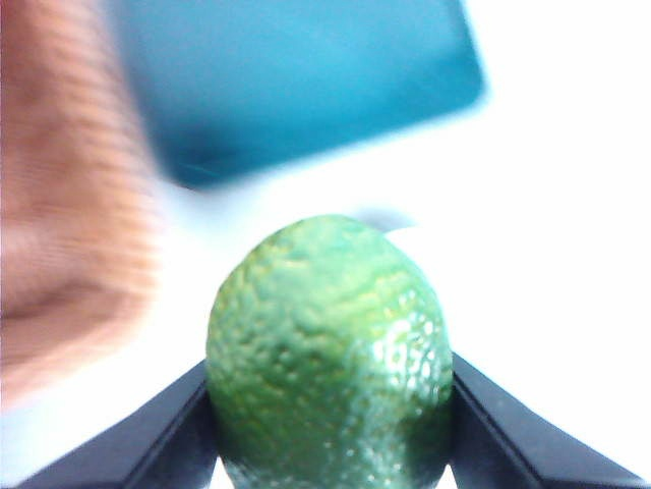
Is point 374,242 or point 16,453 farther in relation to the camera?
point 16,453

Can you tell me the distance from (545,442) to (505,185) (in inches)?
13.54

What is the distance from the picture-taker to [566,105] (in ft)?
1.408

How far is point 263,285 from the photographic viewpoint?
8.3cm

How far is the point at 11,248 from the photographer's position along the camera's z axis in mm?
239

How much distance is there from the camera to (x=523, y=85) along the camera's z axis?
1.345ft

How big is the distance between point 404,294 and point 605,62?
49.1 cm

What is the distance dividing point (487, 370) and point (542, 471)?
31.7cm

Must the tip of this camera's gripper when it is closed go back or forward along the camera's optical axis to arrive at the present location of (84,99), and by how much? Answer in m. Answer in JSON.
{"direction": "forward", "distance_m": 0.092}

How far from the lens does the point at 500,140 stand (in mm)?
394

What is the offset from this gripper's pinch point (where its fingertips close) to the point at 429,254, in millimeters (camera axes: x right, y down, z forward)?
(73, -22, 230)

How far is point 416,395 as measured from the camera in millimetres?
83

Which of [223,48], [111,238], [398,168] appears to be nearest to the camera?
[111,238]

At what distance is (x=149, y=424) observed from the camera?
0.273 feet

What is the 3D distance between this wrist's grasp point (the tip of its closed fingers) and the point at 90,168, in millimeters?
156

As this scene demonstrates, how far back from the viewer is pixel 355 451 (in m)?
0.080

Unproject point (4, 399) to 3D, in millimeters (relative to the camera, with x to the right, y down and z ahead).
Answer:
(-135, 64, 190)

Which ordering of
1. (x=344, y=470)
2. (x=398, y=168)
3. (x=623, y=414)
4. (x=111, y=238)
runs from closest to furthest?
1. (x=344, y=470)
2. (x=111, y=238)
3. (x=398, y=168)
4. (x=623, y=414)

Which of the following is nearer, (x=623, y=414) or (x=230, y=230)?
(x=230, y=230)

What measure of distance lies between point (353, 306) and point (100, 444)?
4.8cm

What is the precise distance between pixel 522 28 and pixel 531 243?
0.195 metres

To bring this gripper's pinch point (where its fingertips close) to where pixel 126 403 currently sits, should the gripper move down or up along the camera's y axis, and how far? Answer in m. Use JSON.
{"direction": "down", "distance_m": 0.060}

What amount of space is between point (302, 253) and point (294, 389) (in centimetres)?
2.4

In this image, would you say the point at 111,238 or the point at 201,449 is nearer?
the point at 201,449

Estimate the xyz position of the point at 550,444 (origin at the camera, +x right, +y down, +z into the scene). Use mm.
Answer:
(35, 32, 75)

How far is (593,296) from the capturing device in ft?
1.373

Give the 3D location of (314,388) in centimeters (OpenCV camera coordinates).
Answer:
(-0.3, 2.4, 7.8)
